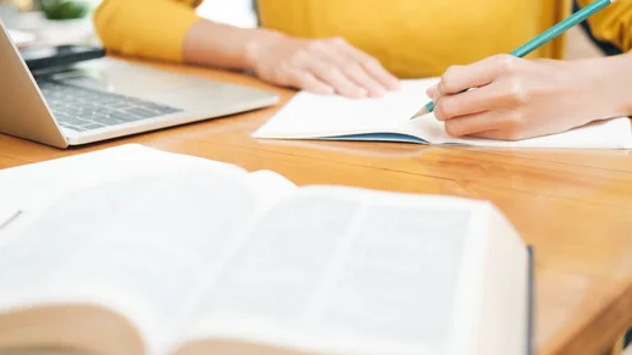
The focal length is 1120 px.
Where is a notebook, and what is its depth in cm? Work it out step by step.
Pixel: (421, 129)
Opposite edges: (275, 115), (630, 137)
Span in pixels = √((630 − 275)² + (137 − 115)²) = 356 px
Real span ≈ 26.0 cm
Depth = focal length × real span / span in pixels = 1120 × 26.0 / 356 = 81.8 cm
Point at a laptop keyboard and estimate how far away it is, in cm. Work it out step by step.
Pixel: (96, 106)
Opposite edges: (45, 100), (179, 111)
Span in pixels = √((179 − 45)² + (111 − 100)²) = 134 px
Real span ≈ 10.1 cm
Depth = focal length × real span / span in pixels = 1120 × 10.1 / 134 = 84.4 cm
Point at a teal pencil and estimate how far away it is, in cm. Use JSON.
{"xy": [555, 31], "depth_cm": 79.7}
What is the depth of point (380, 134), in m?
0.79
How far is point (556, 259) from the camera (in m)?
0.60
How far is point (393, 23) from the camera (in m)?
1.09
